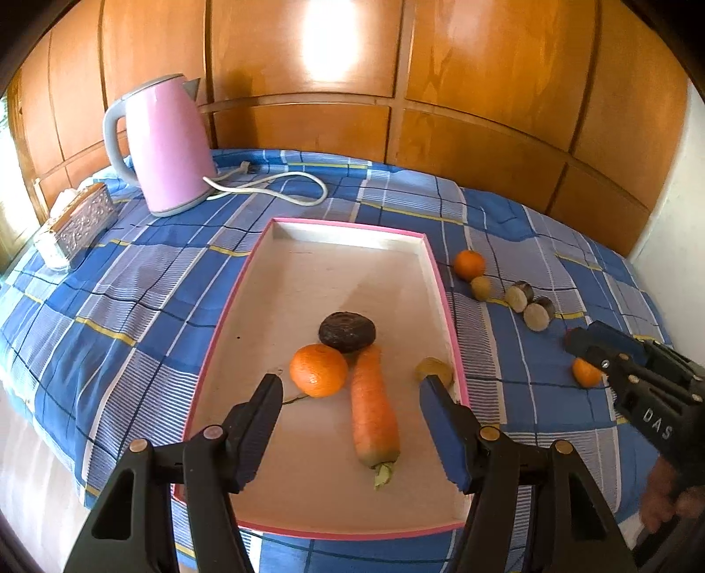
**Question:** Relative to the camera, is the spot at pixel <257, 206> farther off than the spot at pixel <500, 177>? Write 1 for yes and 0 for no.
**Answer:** 0

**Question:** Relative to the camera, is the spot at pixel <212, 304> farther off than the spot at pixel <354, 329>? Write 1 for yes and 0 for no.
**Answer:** 1

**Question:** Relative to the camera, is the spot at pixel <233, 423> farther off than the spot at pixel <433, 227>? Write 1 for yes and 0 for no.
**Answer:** 0

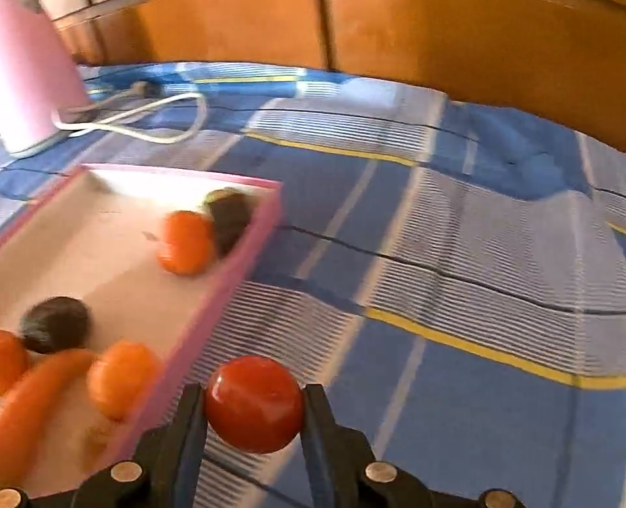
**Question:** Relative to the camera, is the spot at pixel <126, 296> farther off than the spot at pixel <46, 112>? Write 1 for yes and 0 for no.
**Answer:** 0

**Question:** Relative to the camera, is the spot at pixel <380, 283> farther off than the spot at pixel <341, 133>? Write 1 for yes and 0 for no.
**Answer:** 0

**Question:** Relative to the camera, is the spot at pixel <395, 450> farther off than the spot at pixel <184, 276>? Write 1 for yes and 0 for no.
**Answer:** 0

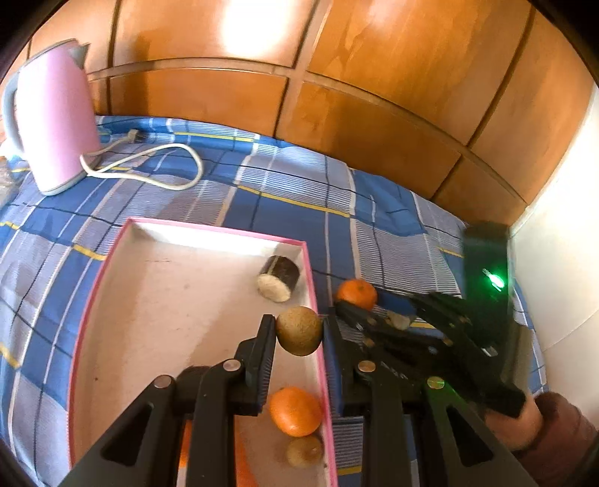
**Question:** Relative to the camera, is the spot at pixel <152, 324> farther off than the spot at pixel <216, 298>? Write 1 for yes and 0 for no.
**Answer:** 0

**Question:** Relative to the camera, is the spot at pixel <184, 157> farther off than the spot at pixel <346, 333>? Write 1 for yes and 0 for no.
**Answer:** 1

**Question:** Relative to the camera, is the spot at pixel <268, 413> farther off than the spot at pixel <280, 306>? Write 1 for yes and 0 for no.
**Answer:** 0

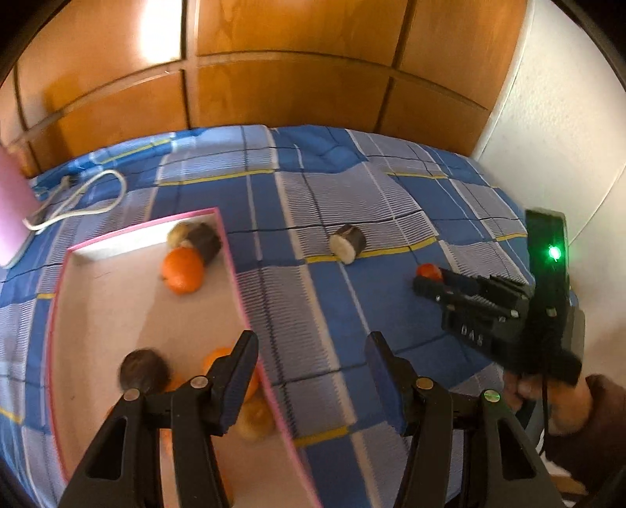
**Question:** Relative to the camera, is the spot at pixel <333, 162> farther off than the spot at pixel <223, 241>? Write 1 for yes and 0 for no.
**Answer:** 1

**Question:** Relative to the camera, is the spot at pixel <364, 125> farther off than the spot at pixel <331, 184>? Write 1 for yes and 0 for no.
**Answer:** 1

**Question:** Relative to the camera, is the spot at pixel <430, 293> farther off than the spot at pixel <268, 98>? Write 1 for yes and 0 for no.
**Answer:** 0

